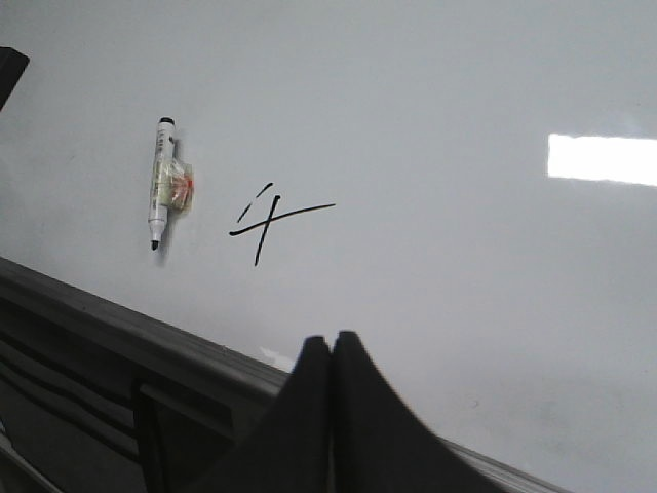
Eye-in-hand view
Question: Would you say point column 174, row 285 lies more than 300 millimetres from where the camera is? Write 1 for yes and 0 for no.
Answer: 1

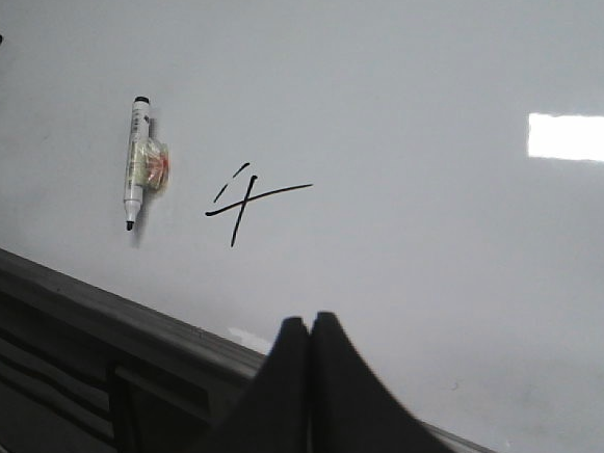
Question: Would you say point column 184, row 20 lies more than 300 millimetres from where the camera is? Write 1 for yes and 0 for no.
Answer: 1

